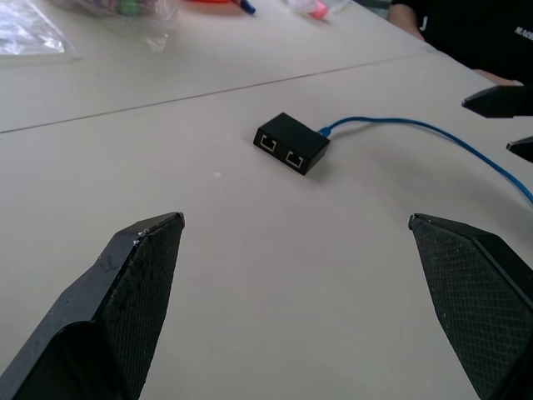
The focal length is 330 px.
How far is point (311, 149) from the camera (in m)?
0.281
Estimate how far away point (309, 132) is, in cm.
29.9
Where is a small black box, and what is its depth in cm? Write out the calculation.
Pixel: (298, 146)
Edges: (262, 125), (319, 159)
Size in the image = sqrt((319 - 262)^2 + (159 - 125)^2) = 66 px
Physical size: about 5.7 cm
Depth = focal length * physical size / size in the image = 330 * 5.7 / 66 = 28.5 cm
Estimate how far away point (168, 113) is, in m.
0.283
